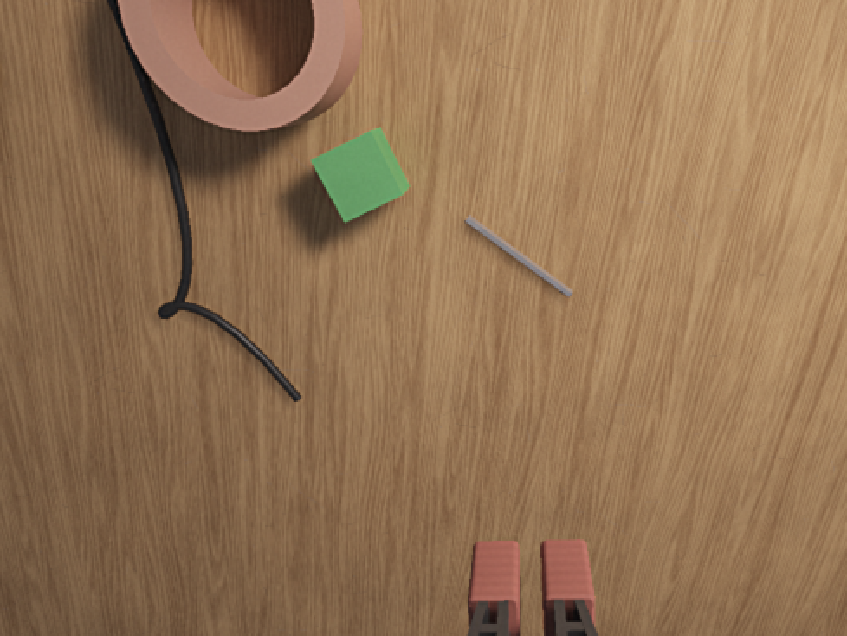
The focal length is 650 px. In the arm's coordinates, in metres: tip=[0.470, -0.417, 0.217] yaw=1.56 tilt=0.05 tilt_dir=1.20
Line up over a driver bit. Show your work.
Driver bit: at (518, 255)
Going straight down, the gripper lands at: (502, 258)
Gap right in the picture ≈ 0.010 m
Gap up in the picture ≈ 0.002 m
Picture right, in the arm's axes = (cos(yaw), sin(yaw)) = (cos(1.56), sin(1.56)) = (0.011, 1.000)
Picture up, in the arm's axes = (-sin(yaw), cos(yaw)) = (-1.000, 0.011)
Move = gap right × picture right + gap up × picture up = 0.010 × (0.011, 1.000) + 0.002 × (-1.000, 0.011) = (-0.002, 0.010) m
New position = tip + move = (0.470, -0.417) + (-0.002, 0.010) = (0.468, -0.407) m
Length of the move = √((-0.002)² + 0.010²) = 0.010 m
Lined up already (within 0.02 m)? 0.010 < 0.02, so yes
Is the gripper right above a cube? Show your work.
Cube: at (361, 174)
Going straight down, the gripper lands at: (502, 258)
Gap right in the picture ≈ -0.076 m
Gap up in the picture ≈ 0.057 m
Picture right, in the arm's axes = (cos(yaw), sin(yaw)) = (cos(1.56), sin(1.56)) = (0.011, 1.000)
Picture up, in the arm's axes = (-sin(yaw), cos(yaw)) = (-1.000, 0.011)
Move = gap right × picture right + gap up × picture up = -0.076 × (0.011, 1.000) + 0.057 × (-1.000, 0.011) = (-0.058, -0.075) m
New position = tip + move = (0.470, -0.417) + (-0.058, -0.075) = (0.412, -0.492) m
Length of the move = √((-0.058)² + (-0.075)²) = 0.095 m
Lined up (within 0.02 m)? 0.095 ≥ 0.02, so no
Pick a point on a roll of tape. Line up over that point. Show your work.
Roll of tape: at (196, 78)
Going straight down, the gripper lands at: (502, 258)
Gap right in the picture ≈ -0.151 m
Gap up in the picture ≈ 0.105 m
Picture right, in the arm's axes = (cos(yaw), sin(yaw)) = (cos(1.56), sin(1.56)) = (0.011, 1.000)
Picture up, in the arm's axes = (-sin(yaw), cos(yaw)) = (-1.000, 0.011)
Move = gap right × picture right + gap up × picture up = -0.151 × (0.011, 1.000) + 0.105 × (-1.000, 0.011) = (-0.107, -0.150) m
New position = tip + move = (0.470, -0.417) + (-0.107, -0.150) = (0.363, -0.567) m
Length of the move = √((-0.107)² + (-0.150)²) = 0.184 m
Lined up already (within 0.02 m)? 0.184 ≥ 0.02, so no
